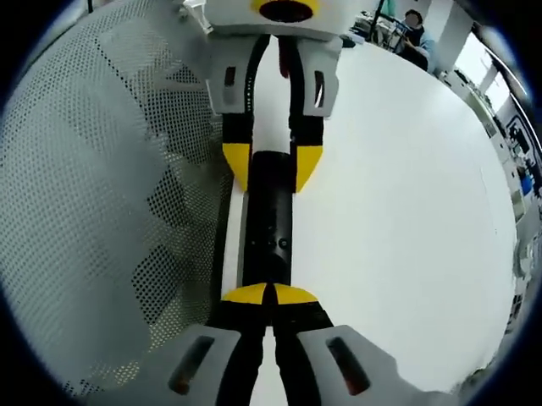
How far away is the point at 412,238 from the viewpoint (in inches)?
6.07

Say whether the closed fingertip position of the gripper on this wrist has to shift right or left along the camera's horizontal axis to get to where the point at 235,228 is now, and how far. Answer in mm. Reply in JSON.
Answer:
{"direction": "left", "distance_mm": 42}

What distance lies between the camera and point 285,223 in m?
0.150

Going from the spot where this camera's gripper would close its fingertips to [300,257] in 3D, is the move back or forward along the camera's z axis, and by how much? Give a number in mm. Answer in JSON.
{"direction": "forward", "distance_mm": 24}

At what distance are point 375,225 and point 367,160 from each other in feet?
0.261

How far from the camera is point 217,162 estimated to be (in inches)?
6.79

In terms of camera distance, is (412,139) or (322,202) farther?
(412,139)

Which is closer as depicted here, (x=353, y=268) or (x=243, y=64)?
(x=243, y=64)

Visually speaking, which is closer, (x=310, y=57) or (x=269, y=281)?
(x=310, y=57)

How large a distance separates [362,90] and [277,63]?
0.164 m

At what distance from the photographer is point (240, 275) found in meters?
0.145

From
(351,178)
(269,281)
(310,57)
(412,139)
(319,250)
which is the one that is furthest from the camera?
(412,139)

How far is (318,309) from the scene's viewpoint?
7.5 cm

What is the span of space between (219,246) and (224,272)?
25 mm

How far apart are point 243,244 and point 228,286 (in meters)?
0.041

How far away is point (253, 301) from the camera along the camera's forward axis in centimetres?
8.8

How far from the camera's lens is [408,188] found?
6.89 inches

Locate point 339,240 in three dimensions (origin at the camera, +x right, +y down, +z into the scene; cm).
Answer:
(6.6, 3.6, 15.7)

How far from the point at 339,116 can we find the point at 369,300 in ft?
0.746

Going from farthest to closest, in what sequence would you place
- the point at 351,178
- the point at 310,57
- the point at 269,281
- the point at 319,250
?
the point at 351,178, the point at 319,250, the point at 269,281, the point at 310,57

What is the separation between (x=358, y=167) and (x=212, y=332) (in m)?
0.202

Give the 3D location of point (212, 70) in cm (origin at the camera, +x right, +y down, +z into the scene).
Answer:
(-4.0, -9.1, 9.3)

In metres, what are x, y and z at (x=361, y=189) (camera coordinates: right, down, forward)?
(0.099, -0.014, 0.174)

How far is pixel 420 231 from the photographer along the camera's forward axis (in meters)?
0.157

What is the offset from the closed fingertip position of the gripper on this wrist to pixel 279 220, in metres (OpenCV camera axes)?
(-0.003, -0.041, 0.021)

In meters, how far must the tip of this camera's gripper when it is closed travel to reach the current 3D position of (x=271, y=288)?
0.019

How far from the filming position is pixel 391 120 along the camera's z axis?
0.703 feet
